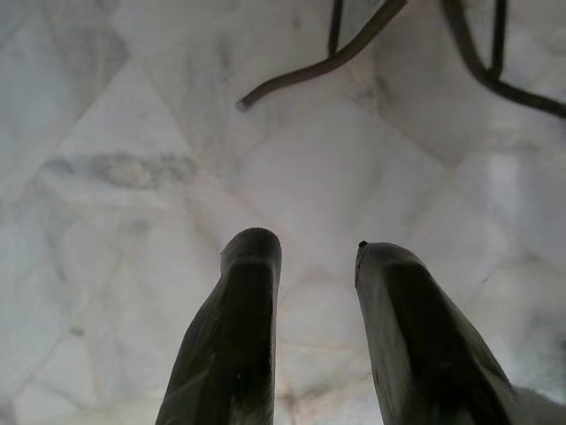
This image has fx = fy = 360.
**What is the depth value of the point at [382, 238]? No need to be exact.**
25 inches

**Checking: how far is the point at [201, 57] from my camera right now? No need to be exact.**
31 inches

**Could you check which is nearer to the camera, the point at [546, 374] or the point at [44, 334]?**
the point at [546, 374]

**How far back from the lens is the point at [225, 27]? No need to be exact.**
32 inches

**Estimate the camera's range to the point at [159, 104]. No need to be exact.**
31 inches

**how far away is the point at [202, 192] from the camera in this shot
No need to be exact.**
28 inches

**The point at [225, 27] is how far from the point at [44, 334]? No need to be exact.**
30 inches

